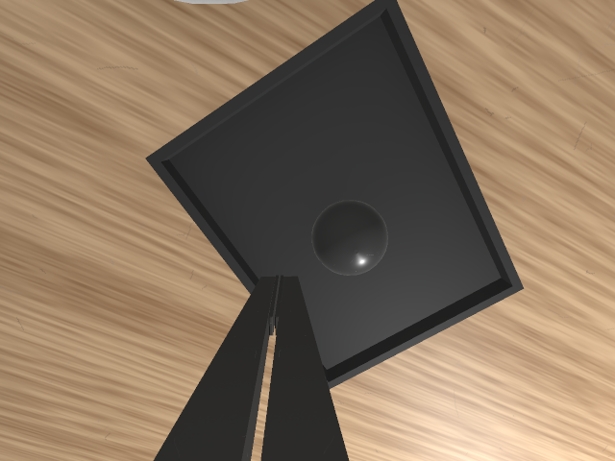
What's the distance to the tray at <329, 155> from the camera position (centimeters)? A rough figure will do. Roughly 19 centimeters.
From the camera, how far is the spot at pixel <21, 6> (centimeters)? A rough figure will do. Roughly 16 centimeters.
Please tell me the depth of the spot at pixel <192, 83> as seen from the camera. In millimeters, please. Roughly 175 millimeters.
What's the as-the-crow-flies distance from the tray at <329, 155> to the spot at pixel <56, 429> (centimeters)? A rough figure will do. Roughly 29 centimeters.
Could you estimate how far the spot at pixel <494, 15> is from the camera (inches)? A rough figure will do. Roughly 7 inches.
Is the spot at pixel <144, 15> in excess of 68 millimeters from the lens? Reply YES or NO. YES.
